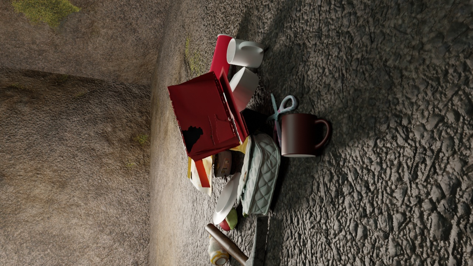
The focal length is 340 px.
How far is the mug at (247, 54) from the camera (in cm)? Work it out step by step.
Edges: (226, 50), (263, 56)
Physical span ≈ 10.9 cm
Span in the image = √((263 - 226)² + (56 - 50)²) = 37 px
Distance from the camera = focal length · physical span / span in the image = 340 · 10.9 / 37 = 100.2 cm
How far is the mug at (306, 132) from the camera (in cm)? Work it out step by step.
Edges: (281, 133), (331, 133)
Physical span ≈ 10.3 cm
Span in the image = 331 - 281 = 50 px
Distance from the camera = focal length · physical span / span in the image = 340 · 10.3 / 50 = 70.0 cm
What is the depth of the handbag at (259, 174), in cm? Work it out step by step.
Edges: (264, 133), (246, 215)
Physical span ≈ 21.8 cm
Span in the image = √((264 - 246)² + (215 - 133)²) = 84 px
Distance from the camera = focal length · physical span / span in the image = 340 · 21.8 / 84 = 88.2 cm
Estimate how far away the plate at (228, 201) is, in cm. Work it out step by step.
Edges: (239, 172), (215, 224)
Physical span ≈ 18.2 cm
Span in the image = √((239 - 215)² + (224 - 172)²) = 57 px
Distance from the camera = focal length · physical span / span in the image = 340 · 18.2 / 57 = 108.6 cm
